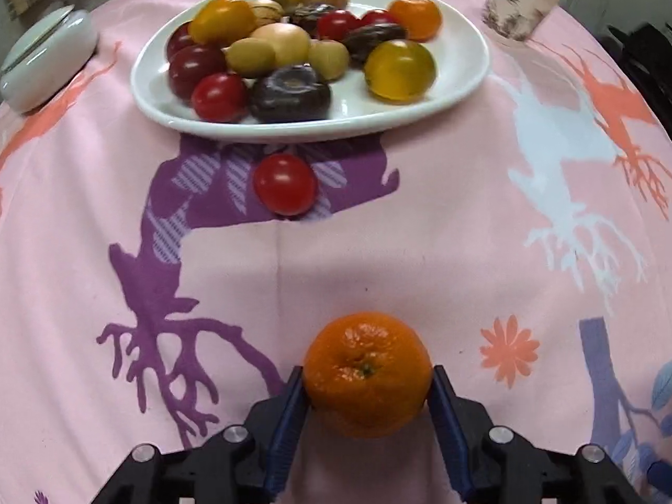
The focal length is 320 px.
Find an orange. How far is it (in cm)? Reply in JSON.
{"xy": [368, 365], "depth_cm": 10.0}
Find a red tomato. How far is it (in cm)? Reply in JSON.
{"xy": [283, 178], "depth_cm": 13.1}
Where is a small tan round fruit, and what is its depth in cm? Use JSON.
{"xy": [252, 57], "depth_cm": 13.0}
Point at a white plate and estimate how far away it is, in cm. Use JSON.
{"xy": [461, 53], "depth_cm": 18.4}
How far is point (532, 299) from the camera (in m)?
0.15
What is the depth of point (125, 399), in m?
0.12
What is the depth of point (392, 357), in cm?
10.2
